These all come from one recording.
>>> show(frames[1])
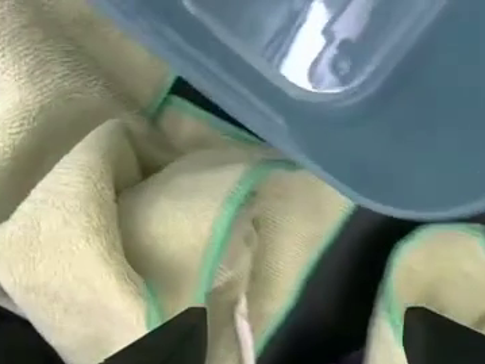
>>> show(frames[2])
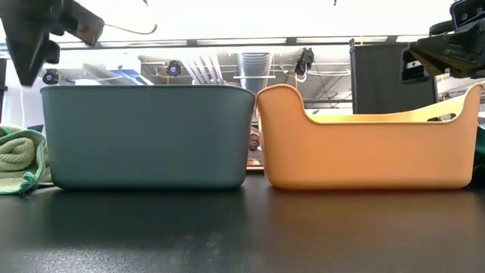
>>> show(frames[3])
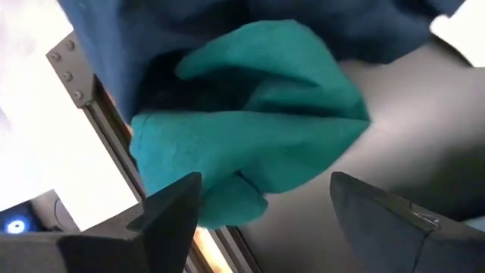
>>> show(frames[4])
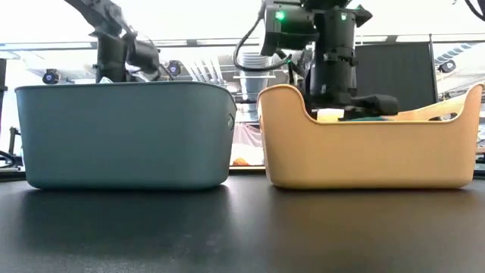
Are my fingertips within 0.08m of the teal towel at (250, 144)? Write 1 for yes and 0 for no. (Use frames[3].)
1
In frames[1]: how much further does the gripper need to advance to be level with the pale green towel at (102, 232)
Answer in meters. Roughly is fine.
0.06m
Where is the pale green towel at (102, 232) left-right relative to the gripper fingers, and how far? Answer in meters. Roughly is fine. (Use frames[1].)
Left by 0.07m
